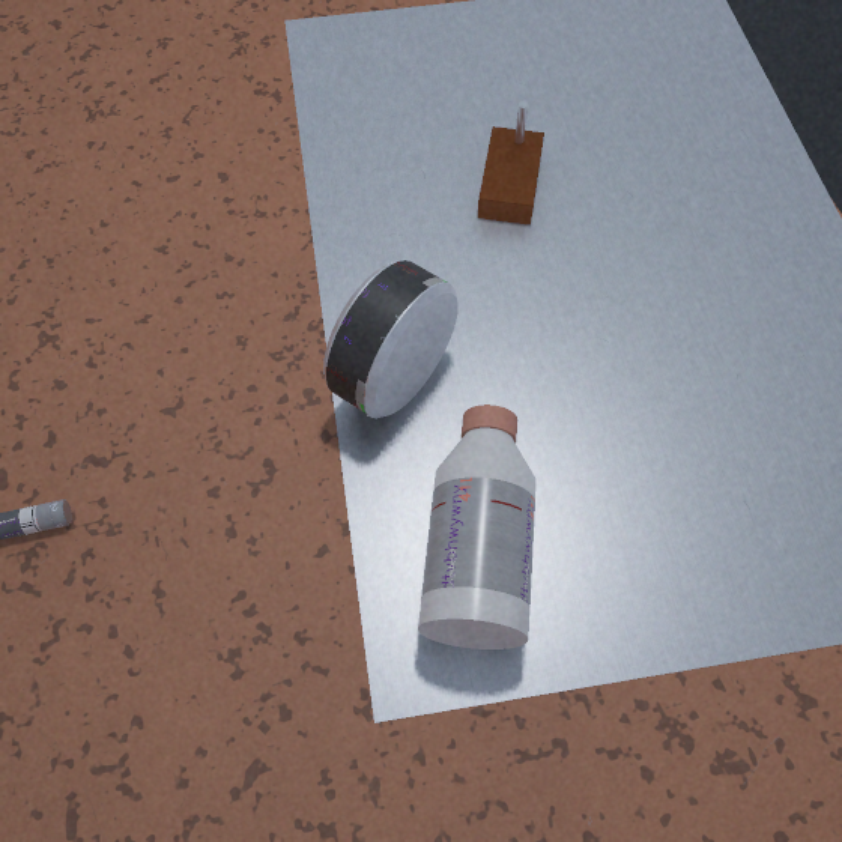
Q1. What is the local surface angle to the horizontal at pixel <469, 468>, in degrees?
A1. 20

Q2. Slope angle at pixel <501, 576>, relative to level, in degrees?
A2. 24

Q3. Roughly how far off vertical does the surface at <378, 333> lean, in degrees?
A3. 61

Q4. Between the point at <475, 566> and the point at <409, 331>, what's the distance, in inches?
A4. 4.9

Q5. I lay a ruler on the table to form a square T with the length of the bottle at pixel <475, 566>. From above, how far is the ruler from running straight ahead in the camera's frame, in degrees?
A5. 84

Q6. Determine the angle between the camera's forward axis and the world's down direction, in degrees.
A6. 29

